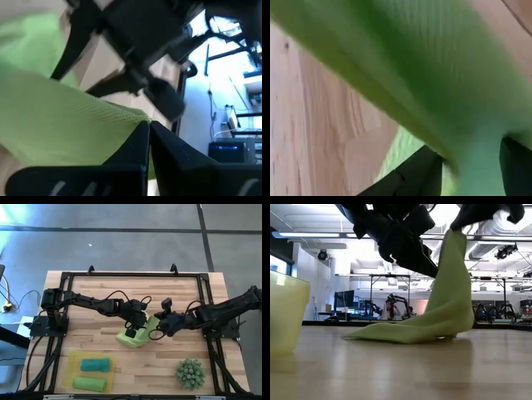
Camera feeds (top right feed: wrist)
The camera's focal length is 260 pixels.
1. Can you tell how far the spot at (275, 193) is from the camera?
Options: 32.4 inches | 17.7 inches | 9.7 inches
9.7 inches
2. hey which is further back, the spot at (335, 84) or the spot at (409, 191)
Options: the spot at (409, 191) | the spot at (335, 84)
the spot at (335, 84)
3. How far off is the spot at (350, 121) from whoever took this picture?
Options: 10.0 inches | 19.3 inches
10.0 inches
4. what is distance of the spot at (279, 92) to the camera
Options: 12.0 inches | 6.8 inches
12.0 inches
